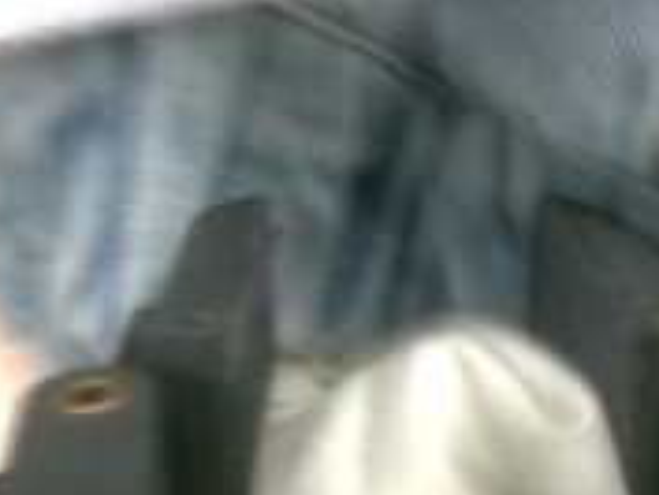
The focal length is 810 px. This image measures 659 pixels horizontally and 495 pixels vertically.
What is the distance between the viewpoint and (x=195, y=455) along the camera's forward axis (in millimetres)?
77

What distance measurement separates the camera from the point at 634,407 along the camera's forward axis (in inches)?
3.04

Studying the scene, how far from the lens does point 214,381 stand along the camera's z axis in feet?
0.248

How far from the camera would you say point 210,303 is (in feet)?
0.263

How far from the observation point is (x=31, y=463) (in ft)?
0.203

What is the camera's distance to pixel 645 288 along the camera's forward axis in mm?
82

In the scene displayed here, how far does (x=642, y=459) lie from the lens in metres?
0.078

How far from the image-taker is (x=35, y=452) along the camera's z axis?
6.3 cm
